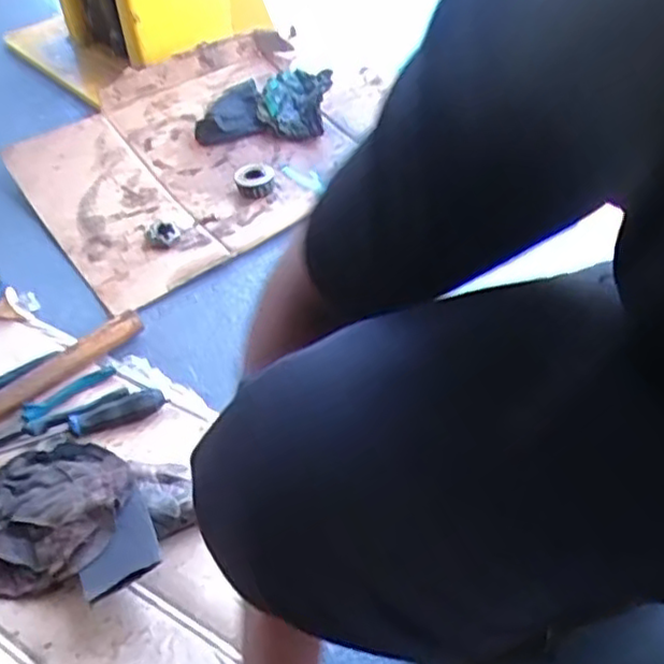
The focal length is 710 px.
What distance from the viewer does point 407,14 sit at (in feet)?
4.81

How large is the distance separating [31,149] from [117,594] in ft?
2.48

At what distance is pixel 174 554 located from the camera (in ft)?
2.09

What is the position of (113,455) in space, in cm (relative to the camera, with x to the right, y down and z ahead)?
(-21.9, 12.3, 70.9)

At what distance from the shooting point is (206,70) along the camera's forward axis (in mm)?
1269

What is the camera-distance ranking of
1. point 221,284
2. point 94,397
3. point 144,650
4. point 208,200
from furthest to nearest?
point 208,200 → point 221,284 → point 94,397 → point 144,650

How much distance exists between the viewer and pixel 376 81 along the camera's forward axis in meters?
1.32

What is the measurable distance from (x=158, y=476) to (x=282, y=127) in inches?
27.41

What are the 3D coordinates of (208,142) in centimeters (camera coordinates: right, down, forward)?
(-20.0, -30.9, 115.0)

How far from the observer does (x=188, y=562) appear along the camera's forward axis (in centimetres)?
63.2

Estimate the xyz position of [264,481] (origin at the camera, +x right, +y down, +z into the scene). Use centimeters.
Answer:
(-3.3, 7.3, 34.3)

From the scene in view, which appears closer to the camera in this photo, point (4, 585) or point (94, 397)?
point (4, 585)

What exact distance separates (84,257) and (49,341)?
0.16 metres

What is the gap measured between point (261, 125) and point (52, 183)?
35.0 centimetres

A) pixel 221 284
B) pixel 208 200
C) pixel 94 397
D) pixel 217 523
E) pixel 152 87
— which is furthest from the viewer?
pixel 152 87

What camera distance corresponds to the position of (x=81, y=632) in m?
0.60

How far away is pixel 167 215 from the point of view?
3.377 ft

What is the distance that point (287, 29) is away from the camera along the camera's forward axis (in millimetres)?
1363

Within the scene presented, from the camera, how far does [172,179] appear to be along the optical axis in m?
1.10

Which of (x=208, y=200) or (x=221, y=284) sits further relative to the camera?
(x=208, y=200)

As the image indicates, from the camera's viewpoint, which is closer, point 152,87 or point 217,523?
point 217,523

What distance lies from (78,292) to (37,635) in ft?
1.43

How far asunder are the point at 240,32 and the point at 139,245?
610 millimetres
